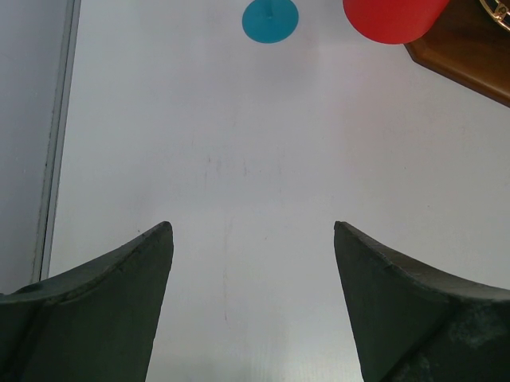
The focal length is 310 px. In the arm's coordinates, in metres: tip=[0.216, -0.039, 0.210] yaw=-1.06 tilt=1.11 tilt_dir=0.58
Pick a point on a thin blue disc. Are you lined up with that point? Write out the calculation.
Thin blue disc: at (269, 20)
Spot straight below the gripper: (281, 249)
Offset right in the image ≈ -0.007 m
Offset up in the image ≈ 0.298 m
Image right, in the arm's axes = (cos(yaw), sin(yaw)) = (cos(-1.06), sin(-1.06)) = (0.489, -0.872)
Image up, in the arm's axes = (-sin(yaw), cos(yaw)) = (0.872, 0.489)
Move = offset right * image right + offset up * image up = -0.007 * (0.489, -0.872) + 0.298 * (0.872, 0.489) = (0.256, 0.152) m
New position = tip + move = (0.216, -0.039) + (0.256, 0.152) = (0.472, 0.113) m
Length of the move = sqrt(0.256^2 + 0.152^2) = 0.298 m
Lined up (within 0.02 m)? 0.298 >= 0.02, so no
